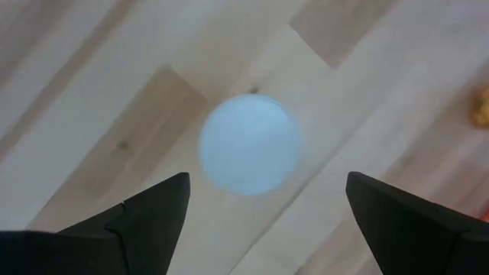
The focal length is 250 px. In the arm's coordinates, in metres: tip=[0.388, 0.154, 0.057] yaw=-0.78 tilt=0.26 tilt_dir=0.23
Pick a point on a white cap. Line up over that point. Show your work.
White cap: pixel (250, 143)
Going straight down, the gripper lands at: (269, 180)
Gap right in the image ≈ -0.008 m
Gap up in the image ≈ 0.017 m
Image right, in the arm's axes = (cos(yaw), sin(yaw)) = (cos(-0.78), sin(-0.78)) = (0.711, -0.703)
Image up, in the arm's axes = (-sin(yaw), cos(yaw)) = (0.703, 0.711)
Move = gap right * image right + gap up * image up = -0.008 * (0.711, -0.703) + 0.017 * (0.703, 0.711) = (0.006, 0.018) m
Target = tip + move = (0.388, 0.154) + (0.006, 0.018) = (0.394, 0.172) m
Length of the move = sqrt(0.006^2 + 0.018^2) = 0.019 m
Lined up before the move (within 0.02 m)? 0.019 < 0.02, so yes
